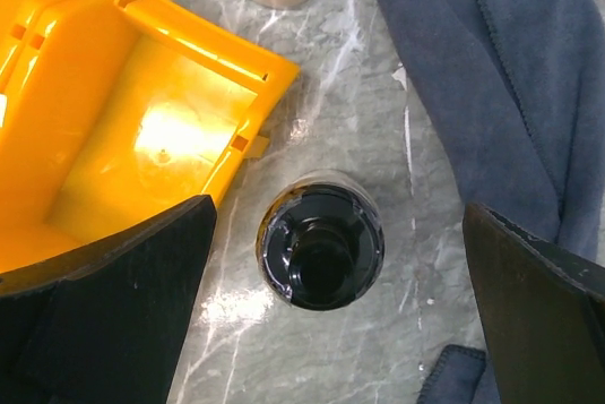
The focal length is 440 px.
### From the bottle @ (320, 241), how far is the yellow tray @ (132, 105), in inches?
approx. 7.7 inches

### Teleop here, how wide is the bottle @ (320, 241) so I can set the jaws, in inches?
approx. 2.3 inches

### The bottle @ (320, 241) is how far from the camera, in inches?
approx. 6.8 inches

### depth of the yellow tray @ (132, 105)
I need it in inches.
approx. 11.7 inches

